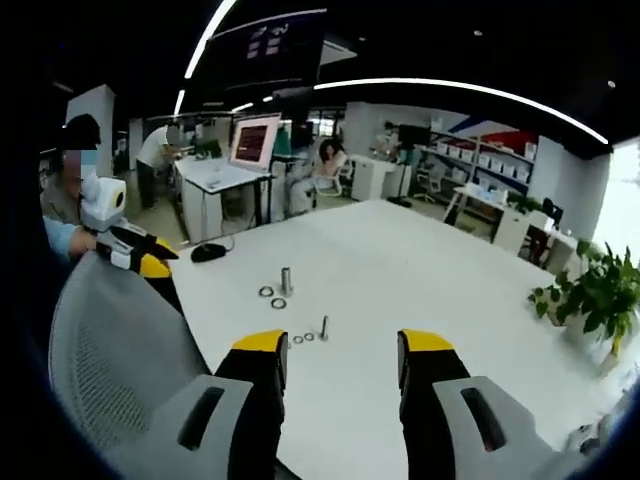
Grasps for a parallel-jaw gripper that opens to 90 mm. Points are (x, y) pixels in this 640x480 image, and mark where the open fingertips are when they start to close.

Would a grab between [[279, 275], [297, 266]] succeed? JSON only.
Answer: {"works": false, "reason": "misses"}

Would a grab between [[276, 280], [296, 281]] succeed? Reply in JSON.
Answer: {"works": true}

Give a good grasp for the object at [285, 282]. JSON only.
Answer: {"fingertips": [[272, 278], [300, 281]]}

